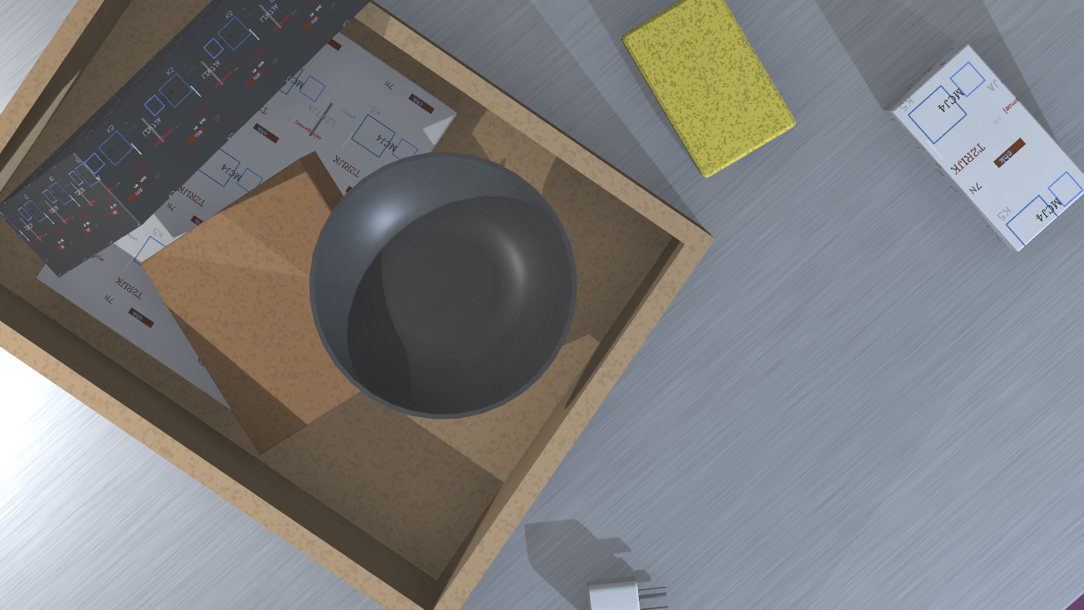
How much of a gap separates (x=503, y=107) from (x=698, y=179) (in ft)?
0.71

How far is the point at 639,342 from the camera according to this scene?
2617 mm

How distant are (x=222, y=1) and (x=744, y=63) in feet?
1.15

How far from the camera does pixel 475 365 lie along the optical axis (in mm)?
2661

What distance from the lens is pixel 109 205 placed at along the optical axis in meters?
2.52

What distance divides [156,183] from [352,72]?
268 mm

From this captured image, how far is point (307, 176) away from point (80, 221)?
0.563 ft

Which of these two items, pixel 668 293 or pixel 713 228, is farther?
pixel 713 228

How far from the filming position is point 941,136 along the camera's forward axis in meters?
2.70

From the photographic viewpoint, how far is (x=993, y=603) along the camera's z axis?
2798 millimetres

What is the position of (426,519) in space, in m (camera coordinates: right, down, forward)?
(-0.075, 0.139, 2.791)

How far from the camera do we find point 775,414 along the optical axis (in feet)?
9.15

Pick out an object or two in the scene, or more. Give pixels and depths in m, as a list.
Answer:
- box (258,302): 2.706 m
- bowl (443,286): 2.669 m

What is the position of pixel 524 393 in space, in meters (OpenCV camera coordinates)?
(-0.011, 0.057, 2.786)

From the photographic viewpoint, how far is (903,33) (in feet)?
9.11

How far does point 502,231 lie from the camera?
2666mm
